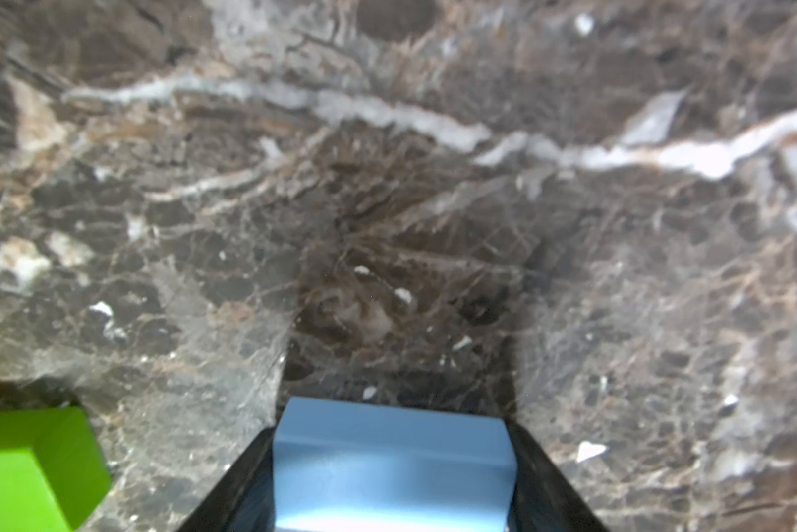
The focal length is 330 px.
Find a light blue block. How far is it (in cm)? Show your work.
Position in the image: (378, 471)
Edge pixels: (273, 461), (514, 487)
Apparent size = √((514 - 273)² + (487 - 461)²) = 242 px
Actual size ≈ 5.7 cm
Depth = focal length · actual size / apparent size = 330 · 5.7 / 242 = 7.8 cm
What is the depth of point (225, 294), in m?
0.09
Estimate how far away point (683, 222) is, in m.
0.08
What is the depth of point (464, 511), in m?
0.08
